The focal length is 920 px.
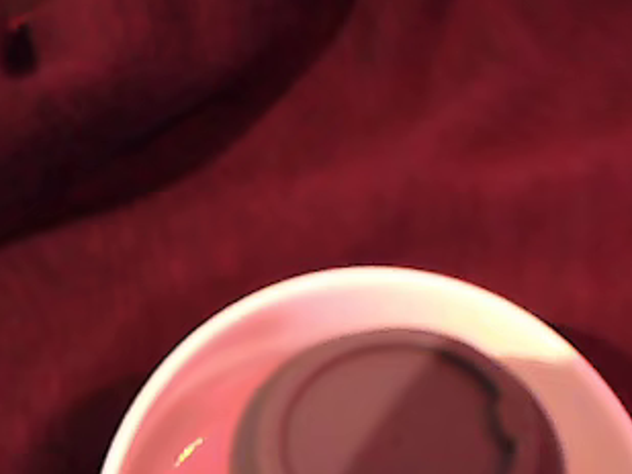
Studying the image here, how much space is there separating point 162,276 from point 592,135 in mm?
122

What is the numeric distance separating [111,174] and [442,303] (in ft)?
0.337

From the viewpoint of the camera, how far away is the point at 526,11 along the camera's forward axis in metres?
0.271

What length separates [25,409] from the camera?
0.194 meters

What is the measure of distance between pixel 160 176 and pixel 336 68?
0.194 feet

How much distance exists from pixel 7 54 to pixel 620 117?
160 mm

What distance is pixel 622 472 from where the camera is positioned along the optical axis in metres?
0.138

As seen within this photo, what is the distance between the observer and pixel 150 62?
211 millimetres

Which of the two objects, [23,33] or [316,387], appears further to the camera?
[23,33]

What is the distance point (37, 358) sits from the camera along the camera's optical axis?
0.655 feet

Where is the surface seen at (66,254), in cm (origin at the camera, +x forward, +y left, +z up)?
(21.2, 5.7, -0.4)

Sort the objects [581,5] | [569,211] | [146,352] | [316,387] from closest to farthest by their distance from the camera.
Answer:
1. [316,387]
2. [146,352]
3. [569,211]
4. [581,5]

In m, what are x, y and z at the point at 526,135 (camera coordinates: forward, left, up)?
(0.245, -0.056, 0.027)

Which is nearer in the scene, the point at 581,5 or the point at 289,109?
the point at 289,109

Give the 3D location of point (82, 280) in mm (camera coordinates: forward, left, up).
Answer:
(209, 52, -10)

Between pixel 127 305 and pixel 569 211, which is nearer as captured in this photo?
pixel 127 305

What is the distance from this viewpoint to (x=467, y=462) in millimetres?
93

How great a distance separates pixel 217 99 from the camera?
0.232m

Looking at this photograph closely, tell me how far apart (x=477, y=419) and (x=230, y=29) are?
15.2cm

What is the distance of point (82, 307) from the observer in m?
0.206

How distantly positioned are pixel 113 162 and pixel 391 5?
9.4 centimetres

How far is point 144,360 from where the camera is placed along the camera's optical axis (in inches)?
7.91

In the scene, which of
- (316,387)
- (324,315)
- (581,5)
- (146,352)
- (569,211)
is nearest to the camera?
(316,387)
